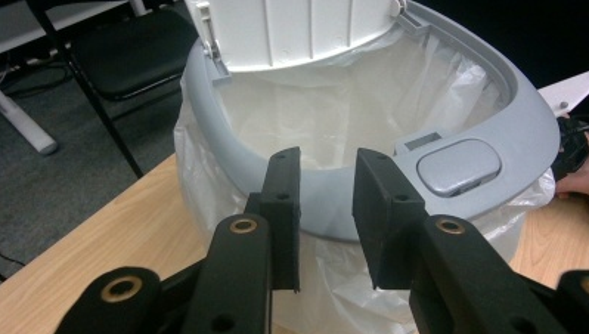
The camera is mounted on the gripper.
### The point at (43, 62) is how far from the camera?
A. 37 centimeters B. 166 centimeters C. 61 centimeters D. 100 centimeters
B

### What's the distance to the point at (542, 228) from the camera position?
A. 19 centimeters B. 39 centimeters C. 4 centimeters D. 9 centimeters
B

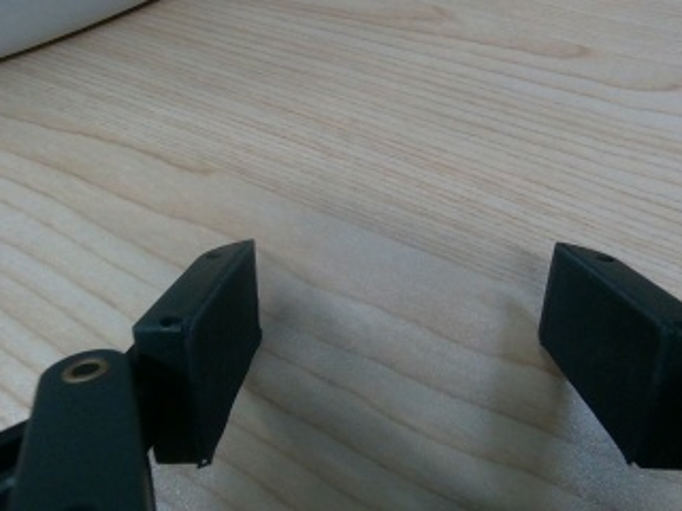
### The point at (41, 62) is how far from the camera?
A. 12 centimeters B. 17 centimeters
B

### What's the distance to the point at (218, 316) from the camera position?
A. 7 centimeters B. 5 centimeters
A

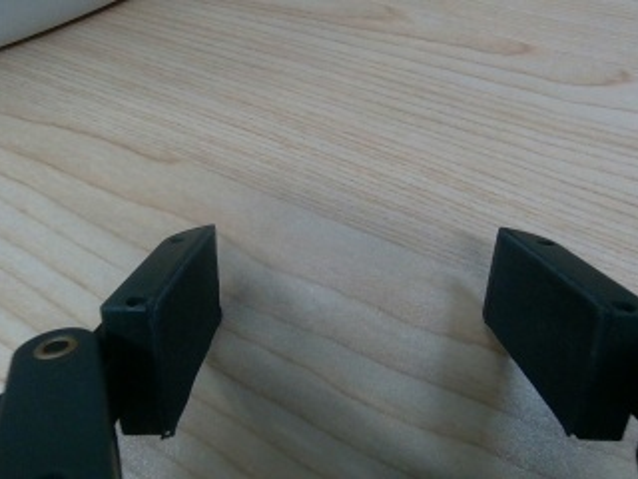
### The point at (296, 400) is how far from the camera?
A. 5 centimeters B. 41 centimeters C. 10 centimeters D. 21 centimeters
C

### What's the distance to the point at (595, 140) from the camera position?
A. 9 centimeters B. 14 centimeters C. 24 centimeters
B

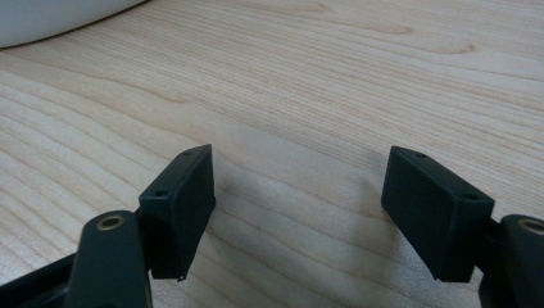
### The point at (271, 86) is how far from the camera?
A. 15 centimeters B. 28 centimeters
A

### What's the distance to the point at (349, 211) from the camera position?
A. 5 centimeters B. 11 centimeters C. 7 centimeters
B

